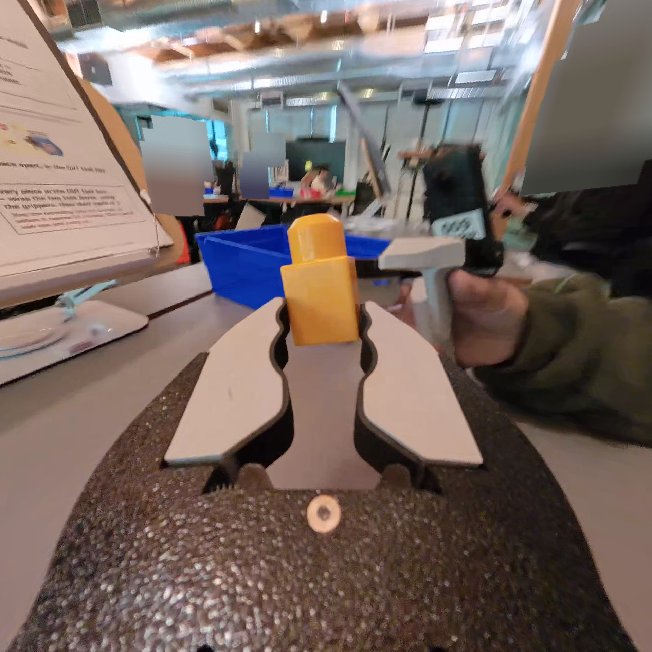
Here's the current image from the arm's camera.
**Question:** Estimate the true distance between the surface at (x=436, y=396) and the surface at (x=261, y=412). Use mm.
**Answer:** 48 millimetres

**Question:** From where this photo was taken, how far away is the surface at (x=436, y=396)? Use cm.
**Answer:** 7.7 centimetres

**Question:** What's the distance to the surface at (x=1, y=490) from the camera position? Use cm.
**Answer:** 17.6 centimetres

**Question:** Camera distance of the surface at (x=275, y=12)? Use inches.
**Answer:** 119.4 inches

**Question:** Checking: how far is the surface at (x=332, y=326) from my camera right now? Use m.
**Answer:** 0.126 metres

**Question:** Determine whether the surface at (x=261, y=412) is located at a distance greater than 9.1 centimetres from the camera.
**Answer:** No

